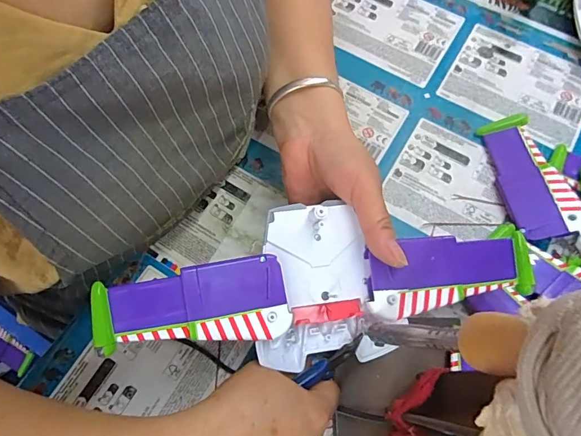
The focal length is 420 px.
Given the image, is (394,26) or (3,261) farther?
(394,26)

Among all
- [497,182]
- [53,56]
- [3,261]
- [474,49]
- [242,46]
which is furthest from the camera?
[474,49]

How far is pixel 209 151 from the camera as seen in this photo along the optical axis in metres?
0.302

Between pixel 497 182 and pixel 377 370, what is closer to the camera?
pixel 377 370

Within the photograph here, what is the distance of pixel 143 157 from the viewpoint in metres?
0.250

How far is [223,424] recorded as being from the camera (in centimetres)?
23.1

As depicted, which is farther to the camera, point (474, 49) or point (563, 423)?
point (474, 49)

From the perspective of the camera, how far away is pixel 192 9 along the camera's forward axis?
8.75 inches

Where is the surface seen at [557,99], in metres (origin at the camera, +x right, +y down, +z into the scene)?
(0.261, -0.117, 0.441)

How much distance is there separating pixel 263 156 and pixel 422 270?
18.0 cm

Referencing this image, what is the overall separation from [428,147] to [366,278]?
0.572ft

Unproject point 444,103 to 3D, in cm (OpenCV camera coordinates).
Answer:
(15.1, -11.3, 43.4)

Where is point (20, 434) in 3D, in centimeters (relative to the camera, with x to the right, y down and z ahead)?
(-14.6, 11.7, 21.8)

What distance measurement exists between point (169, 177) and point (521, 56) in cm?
39.3

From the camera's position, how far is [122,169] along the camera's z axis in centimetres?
23.8

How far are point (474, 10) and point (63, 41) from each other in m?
0.440

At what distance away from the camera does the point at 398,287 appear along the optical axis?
29.2 cm

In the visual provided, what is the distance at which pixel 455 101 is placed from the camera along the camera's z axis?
1.429 feet

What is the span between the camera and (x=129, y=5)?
210 mm

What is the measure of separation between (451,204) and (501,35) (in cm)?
21.2

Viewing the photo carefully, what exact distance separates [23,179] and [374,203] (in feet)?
0.677

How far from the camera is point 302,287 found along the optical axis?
0.291 m

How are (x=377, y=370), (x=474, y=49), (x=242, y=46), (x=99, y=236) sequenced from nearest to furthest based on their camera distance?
(x=99, y=236)
(x=242, y=46)
(x=377, y=370)
(x=474, y=49)
